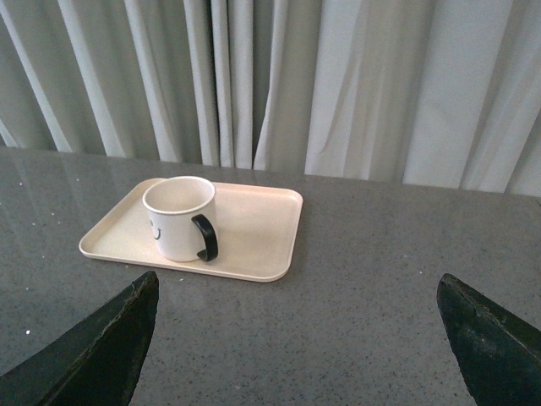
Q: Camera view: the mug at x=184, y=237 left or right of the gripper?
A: Left for the mug at x=184, y=237.
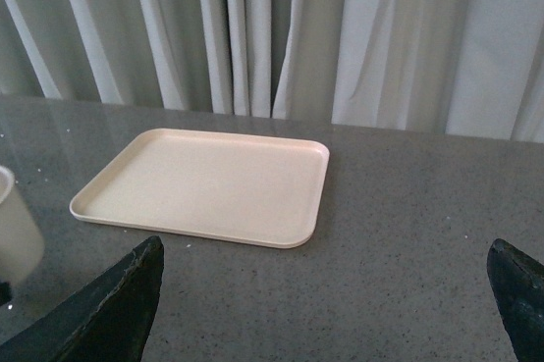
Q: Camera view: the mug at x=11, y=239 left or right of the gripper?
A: Left for the mug at x=11, y=239.
